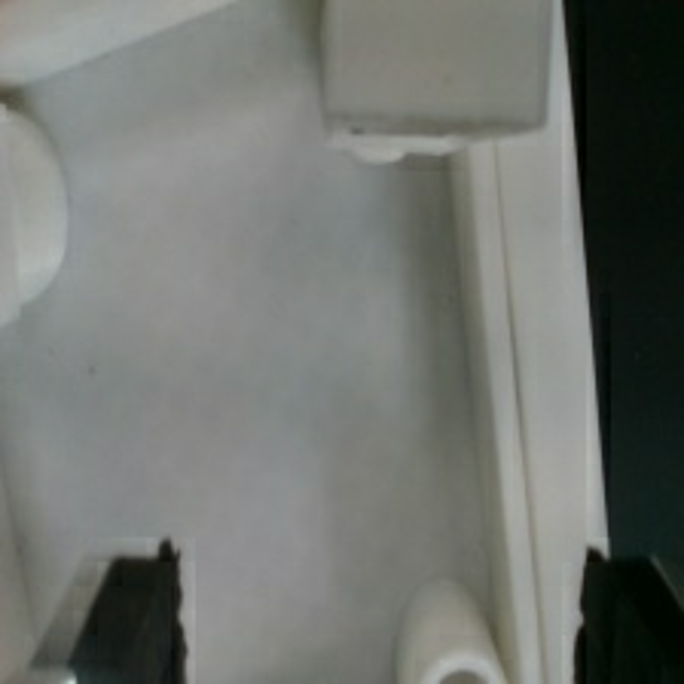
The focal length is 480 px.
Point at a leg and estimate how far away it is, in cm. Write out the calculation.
Location: (444, 77)
Opposite edges: (325, 80), (545, 80)
Span in the image = 545 - 325 = 220 px
True span: about 2.8 cm
Distance = focal length * true span / span in the image = 480 * 2.8 / 220 = 6.1 cm
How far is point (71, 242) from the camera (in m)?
0.152
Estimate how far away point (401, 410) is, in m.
0.161
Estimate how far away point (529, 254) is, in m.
0.130
